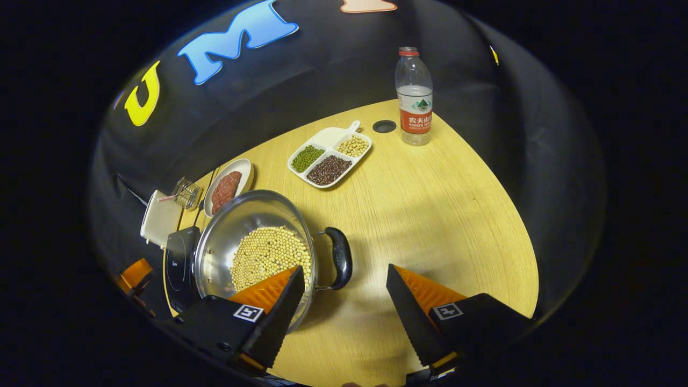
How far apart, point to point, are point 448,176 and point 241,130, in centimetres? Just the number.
61.6

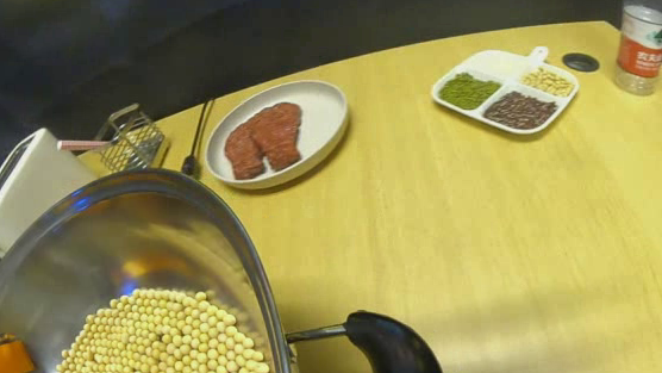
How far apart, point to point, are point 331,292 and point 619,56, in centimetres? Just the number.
47.5

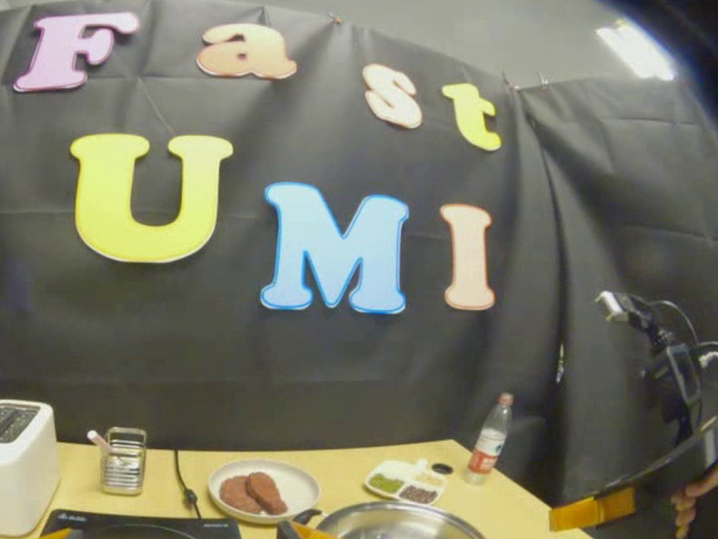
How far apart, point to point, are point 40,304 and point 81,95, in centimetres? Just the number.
59.1

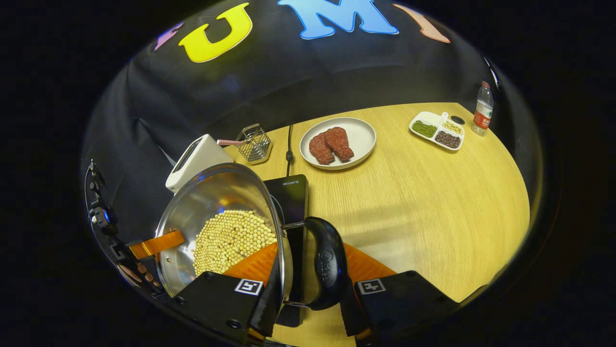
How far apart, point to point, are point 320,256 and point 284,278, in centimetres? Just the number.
3.1

